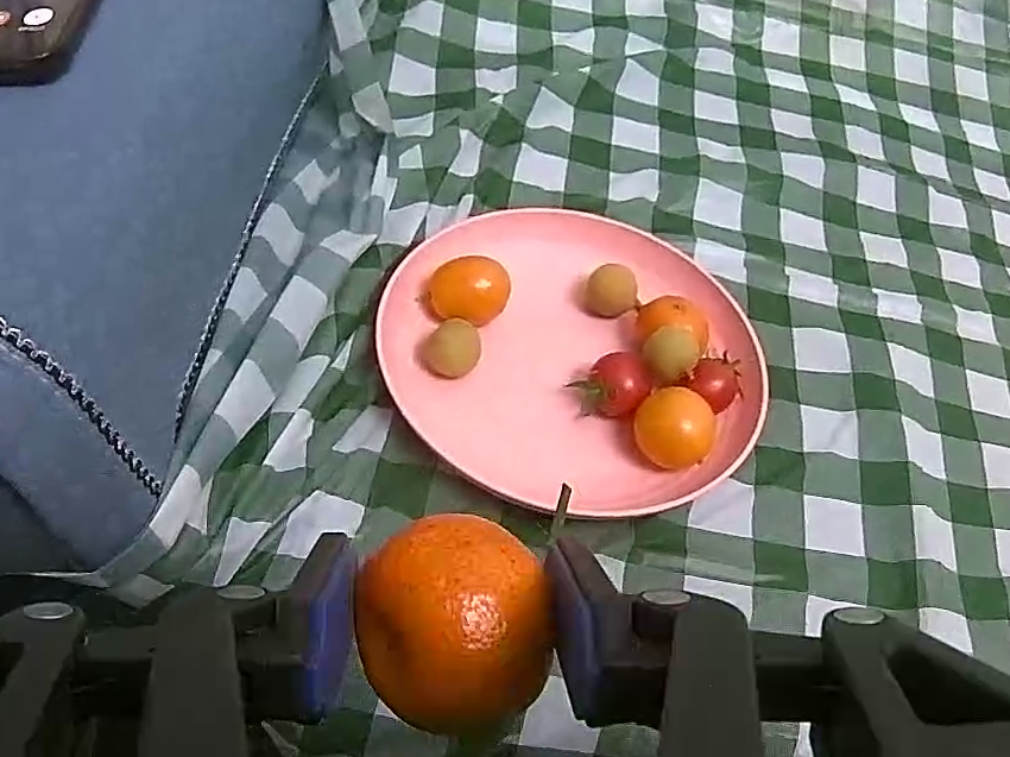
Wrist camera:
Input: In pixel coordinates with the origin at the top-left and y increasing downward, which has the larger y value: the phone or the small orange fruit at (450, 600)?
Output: the small orange fruit
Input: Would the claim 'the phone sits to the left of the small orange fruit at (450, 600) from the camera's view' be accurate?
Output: yes
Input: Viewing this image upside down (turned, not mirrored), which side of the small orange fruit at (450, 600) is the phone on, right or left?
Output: right
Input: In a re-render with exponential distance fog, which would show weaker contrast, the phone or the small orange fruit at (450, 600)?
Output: the phone
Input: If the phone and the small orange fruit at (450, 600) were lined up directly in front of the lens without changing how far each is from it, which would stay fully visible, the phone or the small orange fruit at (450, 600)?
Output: the small orange fruit
